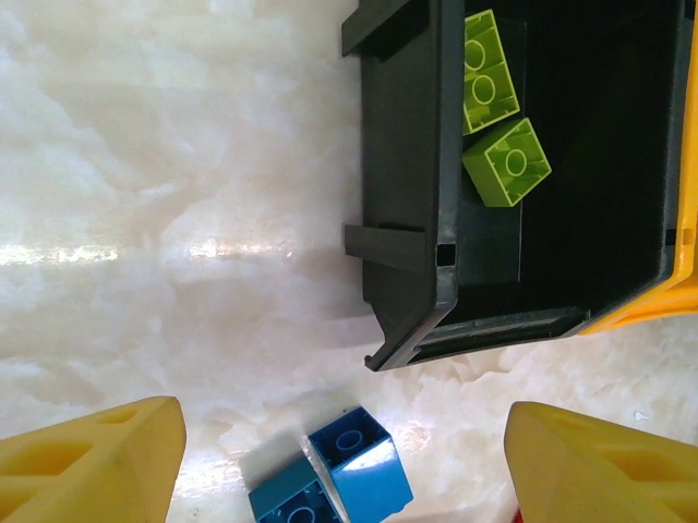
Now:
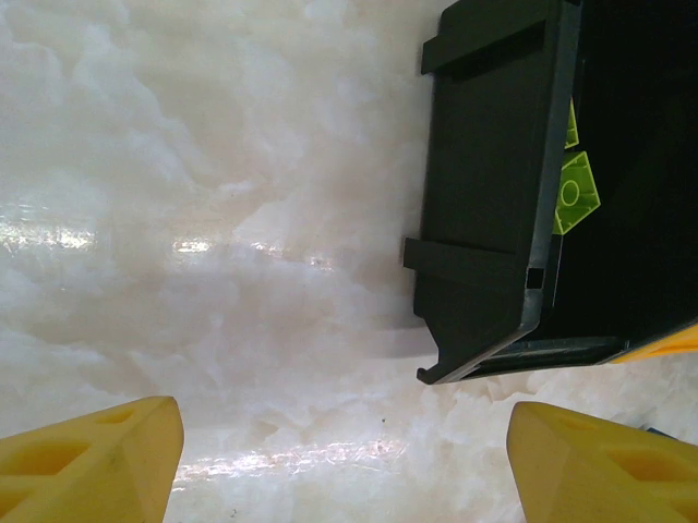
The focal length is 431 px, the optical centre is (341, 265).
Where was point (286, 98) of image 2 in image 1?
[201, 96]
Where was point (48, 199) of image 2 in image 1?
out of view
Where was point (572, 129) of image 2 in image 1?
[510, 96]
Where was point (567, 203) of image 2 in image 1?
[514, 173]
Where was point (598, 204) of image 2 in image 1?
[549, 171]
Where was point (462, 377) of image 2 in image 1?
[409, 361]
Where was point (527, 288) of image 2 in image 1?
[438, 265]
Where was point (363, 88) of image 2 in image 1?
[283, 77]
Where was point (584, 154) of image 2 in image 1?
[526, 120]
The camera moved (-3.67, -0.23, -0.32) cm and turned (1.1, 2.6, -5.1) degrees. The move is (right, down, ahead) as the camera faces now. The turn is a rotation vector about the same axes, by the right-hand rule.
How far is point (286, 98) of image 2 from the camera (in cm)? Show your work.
In image 1: (201, 96)
Lens distortion: small
With the camera's turn undone = (201, 96) rotated by (-1.1, -2.6, 5.1) degrees = (196, 90)
Shift in x = 196 - 286 = -90 px
Pixels from centre = 196 - 341 = -145 px
Depth = (focal length · move right - pixels from centre · move ahead) / shift = (431 · (-3.67) - (-145) · (-0.32)) / (-90) = (-1581.77 - 46.4) / (-90) = -1628.17 / (-90) = 18.1 cm
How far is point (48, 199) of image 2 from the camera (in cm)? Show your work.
In image 1: out of view, so can't triangulate
Depth ≈ 14.9 cm
